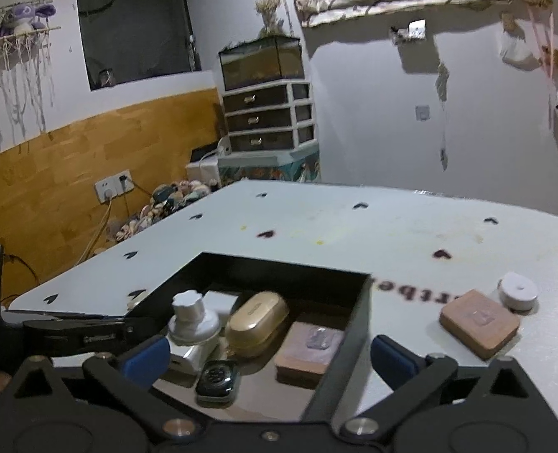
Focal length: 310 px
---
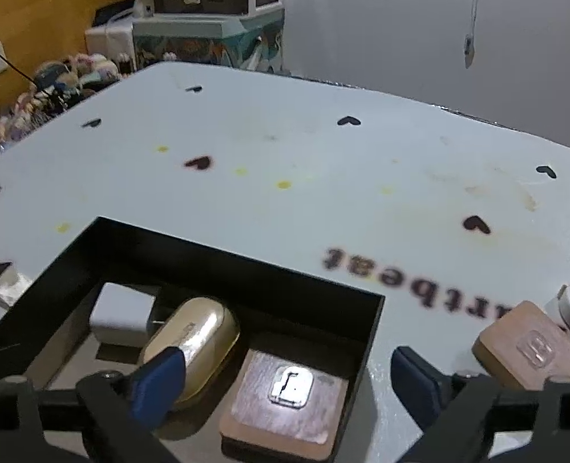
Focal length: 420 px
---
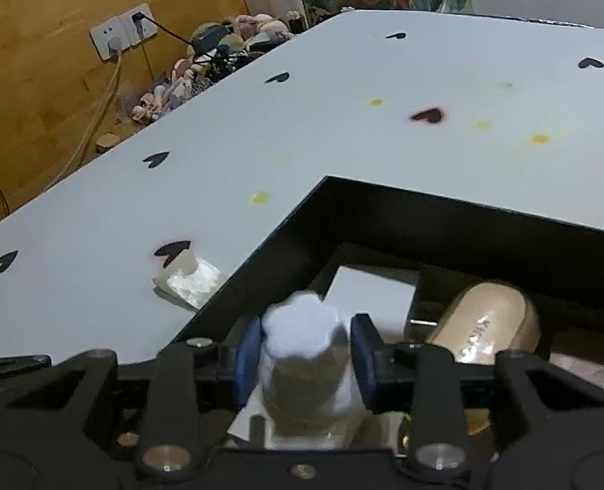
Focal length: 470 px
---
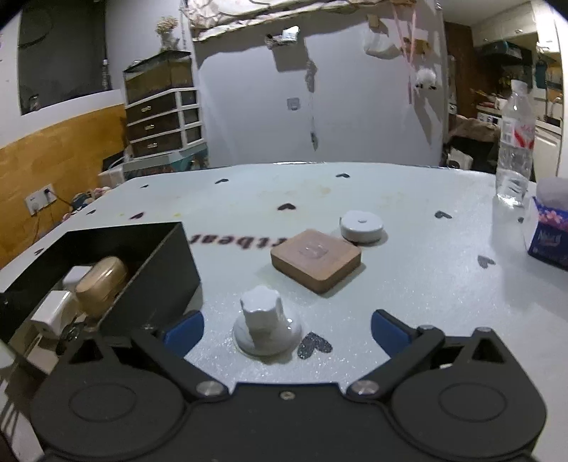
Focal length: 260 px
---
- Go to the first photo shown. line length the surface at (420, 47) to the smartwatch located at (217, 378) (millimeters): 1169
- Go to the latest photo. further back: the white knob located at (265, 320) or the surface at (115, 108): surface at (115, 108)
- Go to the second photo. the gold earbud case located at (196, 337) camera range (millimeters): 225
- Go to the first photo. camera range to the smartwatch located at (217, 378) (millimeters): 239
